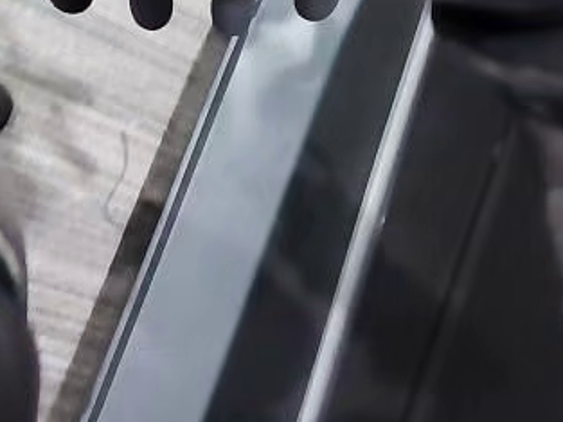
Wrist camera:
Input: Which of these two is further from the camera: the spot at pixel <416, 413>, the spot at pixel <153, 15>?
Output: spot at pixel <416, 413>
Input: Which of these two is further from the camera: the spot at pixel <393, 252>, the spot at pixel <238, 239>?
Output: spot at pixel <393, 252>
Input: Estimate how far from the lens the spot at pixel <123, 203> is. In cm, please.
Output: 59.4
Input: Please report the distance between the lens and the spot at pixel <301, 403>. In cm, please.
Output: 55.4
